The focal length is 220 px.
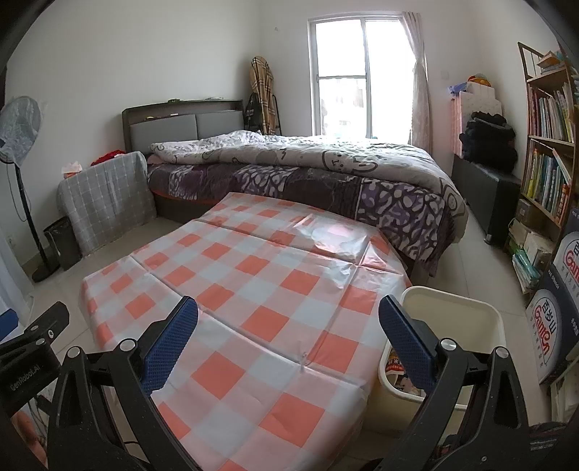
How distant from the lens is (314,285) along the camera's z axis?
1.280 ft

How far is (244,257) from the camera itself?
477 mm

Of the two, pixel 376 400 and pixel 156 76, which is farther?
pixel 156 76

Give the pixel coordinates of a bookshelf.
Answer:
(546,145)

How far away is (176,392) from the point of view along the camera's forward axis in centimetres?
20.5

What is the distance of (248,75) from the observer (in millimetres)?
2331

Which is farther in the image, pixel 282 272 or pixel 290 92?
pixel 290 92

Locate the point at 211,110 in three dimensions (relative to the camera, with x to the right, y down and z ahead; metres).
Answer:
(-0.849, -1.371, 2.027)

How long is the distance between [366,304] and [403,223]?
33.9cm

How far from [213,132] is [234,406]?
2399mm

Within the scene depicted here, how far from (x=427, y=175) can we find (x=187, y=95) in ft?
7.442

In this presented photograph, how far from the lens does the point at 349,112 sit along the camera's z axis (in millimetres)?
2388

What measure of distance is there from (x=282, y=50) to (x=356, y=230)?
3.009 metres

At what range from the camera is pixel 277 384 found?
0.229 m

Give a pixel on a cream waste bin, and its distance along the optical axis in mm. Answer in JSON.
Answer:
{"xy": [452, 319], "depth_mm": 320}

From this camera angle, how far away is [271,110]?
101.33 inches

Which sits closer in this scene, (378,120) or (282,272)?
(282,272)

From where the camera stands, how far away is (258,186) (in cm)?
82.2

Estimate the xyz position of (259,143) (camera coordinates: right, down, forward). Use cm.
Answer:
(-15.3, -46.7, 103.7)
